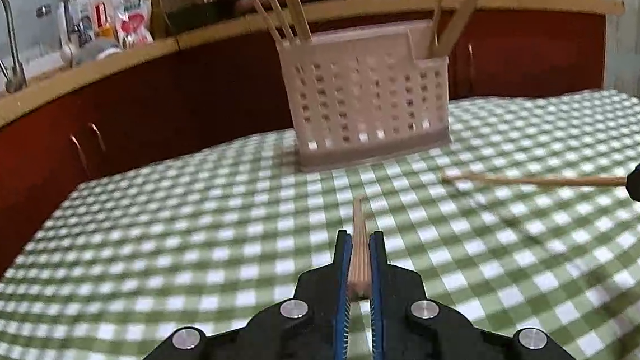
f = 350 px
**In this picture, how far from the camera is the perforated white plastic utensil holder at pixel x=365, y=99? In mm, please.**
369 millimetres

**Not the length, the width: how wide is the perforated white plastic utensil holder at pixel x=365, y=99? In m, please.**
0.182 metres

